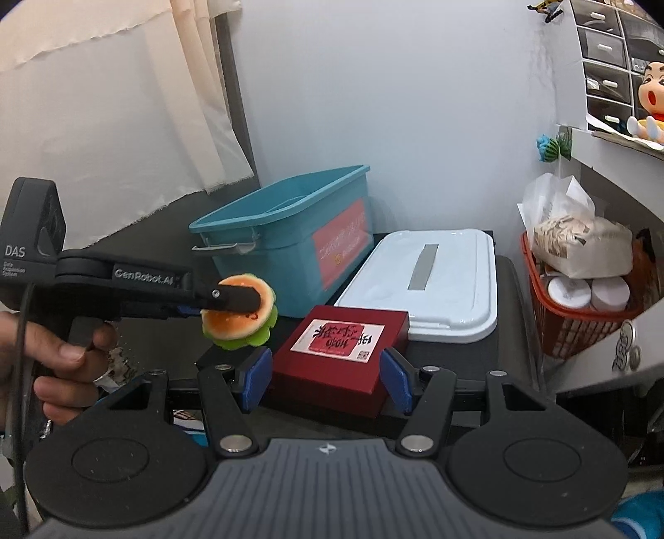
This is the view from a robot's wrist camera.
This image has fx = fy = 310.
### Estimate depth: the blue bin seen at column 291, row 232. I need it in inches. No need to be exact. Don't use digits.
fourteen inches

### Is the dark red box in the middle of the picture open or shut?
Shut

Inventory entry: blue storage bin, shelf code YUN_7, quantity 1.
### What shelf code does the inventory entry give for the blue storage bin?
YUN_7

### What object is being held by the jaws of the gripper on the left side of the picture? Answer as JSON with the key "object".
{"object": "toy burger"}

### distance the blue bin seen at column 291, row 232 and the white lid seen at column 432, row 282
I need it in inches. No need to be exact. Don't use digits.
seven inches

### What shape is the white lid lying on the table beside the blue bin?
It is a rectangle with rounded corners.

